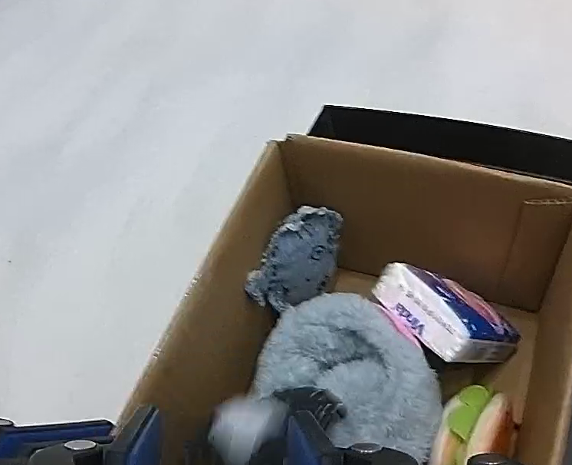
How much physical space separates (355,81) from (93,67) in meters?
0.295

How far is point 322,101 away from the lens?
478 millimetres

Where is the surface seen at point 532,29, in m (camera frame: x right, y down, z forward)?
(0.247, -0.204, 0.509)

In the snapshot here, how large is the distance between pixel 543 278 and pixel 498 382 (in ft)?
0.192

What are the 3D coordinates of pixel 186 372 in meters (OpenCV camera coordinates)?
(-0.042, 0.059, 0.236)

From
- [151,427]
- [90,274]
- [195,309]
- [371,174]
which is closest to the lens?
[151,427]

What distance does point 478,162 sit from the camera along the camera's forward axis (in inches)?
14.74

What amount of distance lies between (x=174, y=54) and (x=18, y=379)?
0.373 m

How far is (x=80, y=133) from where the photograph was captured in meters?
0.514

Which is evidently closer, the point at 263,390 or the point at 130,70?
the point at 263,390

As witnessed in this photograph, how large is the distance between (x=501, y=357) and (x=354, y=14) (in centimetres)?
41.5

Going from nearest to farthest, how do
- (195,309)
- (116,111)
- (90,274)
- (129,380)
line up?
(195,309), (129,380), (90,274), (116,111)

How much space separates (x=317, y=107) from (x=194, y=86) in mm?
129

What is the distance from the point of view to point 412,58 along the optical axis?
50.2 centimetres

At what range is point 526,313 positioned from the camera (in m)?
0.299

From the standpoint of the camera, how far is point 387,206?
29.0 cm

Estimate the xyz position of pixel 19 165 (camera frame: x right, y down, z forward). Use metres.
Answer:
(-0.251, -0.068, 0.502)

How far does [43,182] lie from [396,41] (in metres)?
0.353

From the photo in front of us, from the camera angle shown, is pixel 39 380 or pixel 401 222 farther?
pixel 39 380

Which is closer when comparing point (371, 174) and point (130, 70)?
point (371, 174)

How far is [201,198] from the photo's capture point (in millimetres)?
425

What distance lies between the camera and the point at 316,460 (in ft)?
0.331

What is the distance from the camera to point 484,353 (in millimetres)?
250
